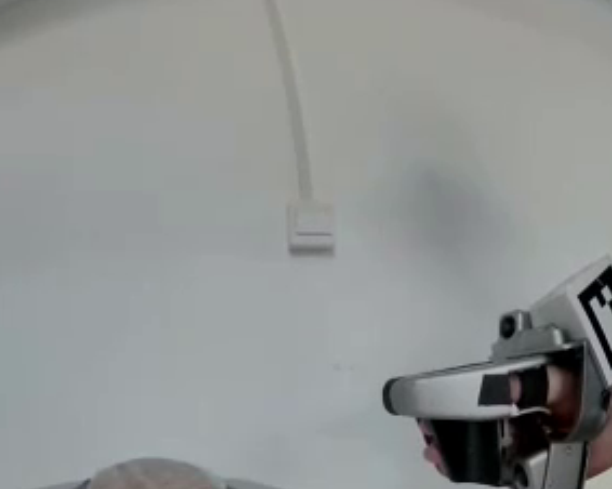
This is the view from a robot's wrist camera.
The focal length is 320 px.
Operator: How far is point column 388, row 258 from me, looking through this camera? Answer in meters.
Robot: 0.713 m.
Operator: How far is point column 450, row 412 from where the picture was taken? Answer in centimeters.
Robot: 20.0 cm.
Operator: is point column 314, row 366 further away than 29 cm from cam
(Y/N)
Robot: Y.
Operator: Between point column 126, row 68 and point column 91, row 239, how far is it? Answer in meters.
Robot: 0.474 m.
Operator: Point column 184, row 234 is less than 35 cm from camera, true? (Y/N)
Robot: N.
